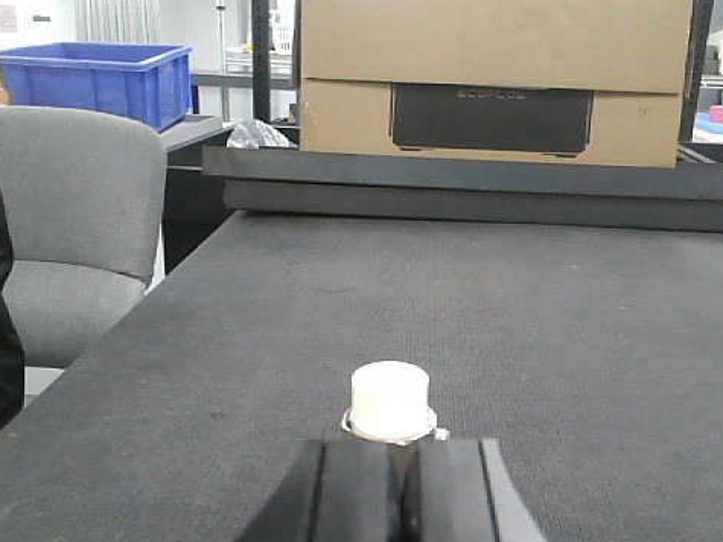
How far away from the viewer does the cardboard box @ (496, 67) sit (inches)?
about 34.5 inches
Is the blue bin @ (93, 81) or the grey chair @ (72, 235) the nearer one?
the grey chair
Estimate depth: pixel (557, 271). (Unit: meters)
about 0.742 meters
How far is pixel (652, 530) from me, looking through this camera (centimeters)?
about 36.0 centimeters
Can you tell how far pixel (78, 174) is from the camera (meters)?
about 1.139 meters
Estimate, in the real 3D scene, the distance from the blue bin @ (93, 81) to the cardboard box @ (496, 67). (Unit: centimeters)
about 87.8 centimeters
